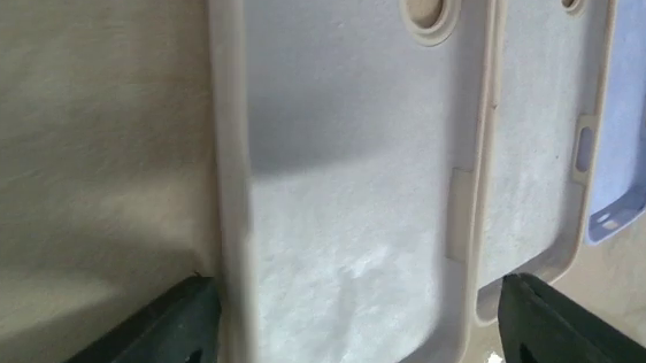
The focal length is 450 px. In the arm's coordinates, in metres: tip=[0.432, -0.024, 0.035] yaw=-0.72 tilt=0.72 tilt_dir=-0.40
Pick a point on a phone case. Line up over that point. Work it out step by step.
Phone case: pixel (348, 115)
Where the gripper would land: (299, 259)
Gap right in the picture ≈ 0.016 m
Gap up in the picture ≈ 0.035 m
Picture right, in the arm's axes = (cos(yaw), sin(yaw)) = (cos(-0.72), sin(-0.72)) = (0.752, -0.659)
Picture up, in the arm's axes = (-sin(yaw), cos(yaw)) = (0.659, 0.752)
Move = gap right × picture right + gap up × picture up = 0.016 × (0.752, -0.659) + 0.035 × (0.659, 0.752) = (0.035, 0.016) m
New position = tip + move = (0.432, -0.024) + (0.035, 0.016) = (0.467, -0.008) m
Distance to move = √(0.035² + 0.016²) = 0.038 m
Lined up already (within 0.02 m)? 0.038 ≥ 0.02, so no
